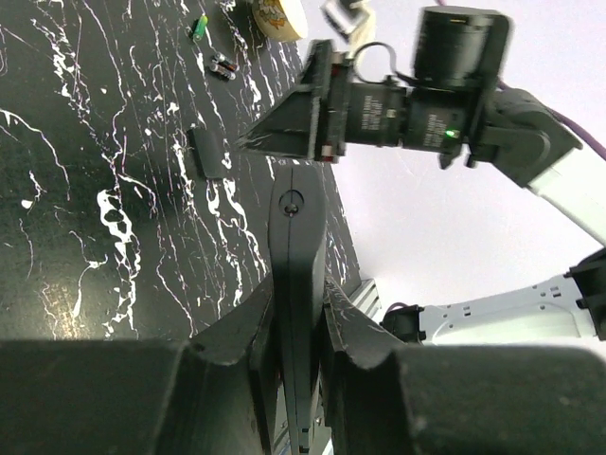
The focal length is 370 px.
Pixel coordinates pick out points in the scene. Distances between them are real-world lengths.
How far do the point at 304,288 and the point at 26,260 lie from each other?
22.1 cm

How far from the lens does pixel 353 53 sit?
1.129 ft

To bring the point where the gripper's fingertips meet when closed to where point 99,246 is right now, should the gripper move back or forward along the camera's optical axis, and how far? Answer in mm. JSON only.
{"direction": "forward", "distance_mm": 124}

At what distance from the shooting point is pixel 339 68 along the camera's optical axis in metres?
0.323

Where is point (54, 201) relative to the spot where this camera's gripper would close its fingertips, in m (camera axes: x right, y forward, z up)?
(-0.169, 0.101, 0.040)

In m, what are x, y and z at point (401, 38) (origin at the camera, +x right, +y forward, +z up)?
(0.207, 0.777, 0.409)

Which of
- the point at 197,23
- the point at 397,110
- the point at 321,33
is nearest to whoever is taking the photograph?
the point at 397,110

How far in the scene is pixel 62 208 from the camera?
0.254m

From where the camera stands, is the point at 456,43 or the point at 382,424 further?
the point at 456,43

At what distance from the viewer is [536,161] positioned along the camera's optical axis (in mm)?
317

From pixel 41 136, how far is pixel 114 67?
0.354 ft

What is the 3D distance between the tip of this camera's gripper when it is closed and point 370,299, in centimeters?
70.3

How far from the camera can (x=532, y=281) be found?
752 mm

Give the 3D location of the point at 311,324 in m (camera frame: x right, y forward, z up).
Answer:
(0.002, 0.095, -0.024)

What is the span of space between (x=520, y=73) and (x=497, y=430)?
850 millimetres

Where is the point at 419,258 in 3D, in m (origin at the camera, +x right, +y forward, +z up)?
(0.260, 0.829, -0.061)

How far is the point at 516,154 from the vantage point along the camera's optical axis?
311 millimetres

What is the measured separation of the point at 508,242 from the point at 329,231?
0.380m

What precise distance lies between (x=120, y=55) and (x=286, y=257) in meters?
0.345

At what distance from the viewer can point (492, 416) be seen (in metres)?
0.030

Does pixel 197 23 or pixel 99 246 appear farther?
pixel 197 23

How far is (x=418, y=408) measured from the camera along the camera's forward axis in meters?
0.034

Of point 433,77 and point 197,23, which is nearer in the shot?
point 433,77

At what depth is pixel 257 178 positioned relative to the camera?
0.506 meters

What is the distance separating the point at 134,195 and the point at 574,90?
0.775m

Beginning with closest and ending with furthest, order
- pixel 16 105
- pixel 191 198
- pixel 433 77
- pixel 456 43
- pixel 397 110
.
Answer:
pixel 16 105, pixel 456 43, pixel 433 77, pixel 397 110, pixel 191 198

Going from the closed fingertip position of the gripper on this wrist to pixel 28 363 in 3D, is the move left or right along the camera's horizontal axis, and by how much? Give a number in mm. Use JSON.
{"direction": "left", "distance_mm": 23}
